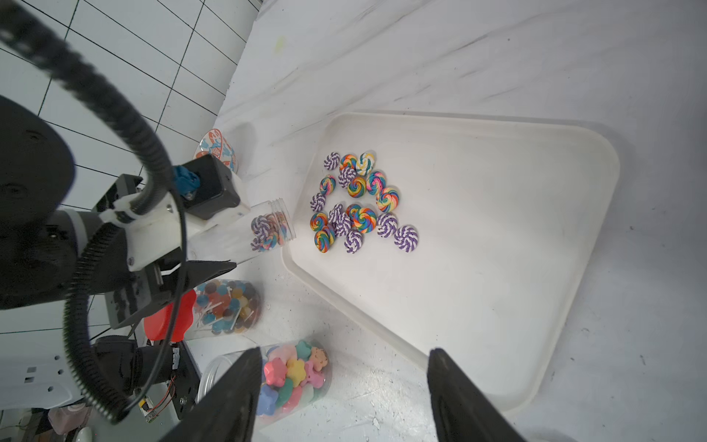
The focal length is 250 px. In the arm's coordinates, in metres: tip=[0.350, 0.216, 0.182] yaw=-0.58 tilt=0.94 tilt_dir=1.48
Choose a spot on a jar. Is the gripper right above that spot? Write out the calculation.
Jar: pixel (227, 304)
Going straight down, the gripper lands at: (443, 334)
Gap right in the picture ≈ -0.269 m
Gap up in the picture ≈ 0.024 m
Picture right, in the arm's axes = (cos(yaw), sin(yaw)) = (cos(-0.58), sin(-0.58)) = (0.836, -0.548)
Picture up, in the arm's axes = (-sin(yaw), cos(yaw)) = (0.548, 0.836)
Move = gap right · picture right + gap up · picture up = -0.269 · (0.836, -0.548) + 0.024 · (0.548, 0.836) = (-0.212, 0.167) m
Target = tip + move = (0.350, 0.216) + (-0.212, 0.167) = (0.138, 0.383) m
Length of the move = √((-0.212)² + 0.167²) = 0.270 m
Lined up (within 0.02 m)? 0.270 ≥ 0.02, so no
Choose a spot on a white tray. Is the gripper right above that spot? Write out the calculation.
White tray: pixel (506, 189)
Going straight down, the gripper lands at: (443, 334)
Gap right in the picture ≈ 0.070 m
Gap up in the picture ≈ 0.115 m
Picture right, in the arm's axes = (cos(yaw), sin(yaw)) = (cos(-0.58), sin(-0.58)) = (0.836, -0.548)
Picture up, in the arm's axes = (-sin(yaw), cos(yaw)) = (0.548, 0.836)
Move = gap right · picture right + gap up · picture up = 0.070 · (0.836, -0.548) + 0.115 · (0.548, 0.836) = (0.122, 0.058) m
Target = tip + move = (0.350, 0.216) + (0.122, 0.058) = (0.472, 0.274) m
Length of the move = √(0.122² + 0.058²) = 0.135 m
Lined up (within 0.02 m)? 0.135 ≥ 0.02, so no
